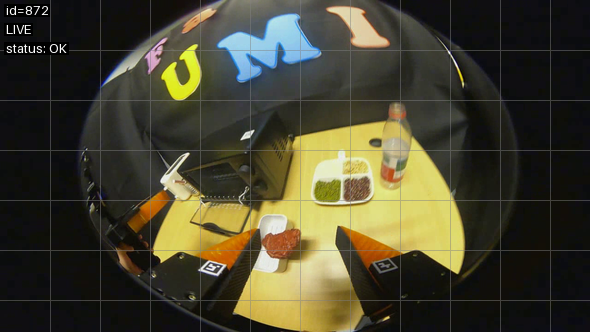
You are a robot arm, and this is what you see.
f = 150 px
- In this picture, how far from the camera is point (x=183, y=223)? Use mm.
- 510 millimetres
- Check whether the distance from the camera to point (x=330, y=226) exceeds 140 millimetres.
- yes
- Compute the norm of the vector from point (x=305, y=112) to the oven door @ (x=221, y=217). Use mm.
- 527 millimetres
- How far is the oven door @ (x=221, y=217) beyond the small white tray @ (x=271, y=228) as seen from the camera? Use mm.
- 105 millimetres
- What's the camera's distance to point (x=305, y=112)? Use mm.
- 522 millimetres
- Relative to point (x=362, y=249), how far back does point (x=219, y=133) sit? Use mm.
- 382 millimetres
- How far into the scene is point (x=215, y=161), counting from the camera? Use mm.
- 320 millimetres
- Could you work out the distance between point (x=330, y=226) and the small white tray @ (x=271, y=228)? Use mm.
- 145 millimetres
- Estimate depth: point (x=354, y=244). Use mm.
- 102 millimetres
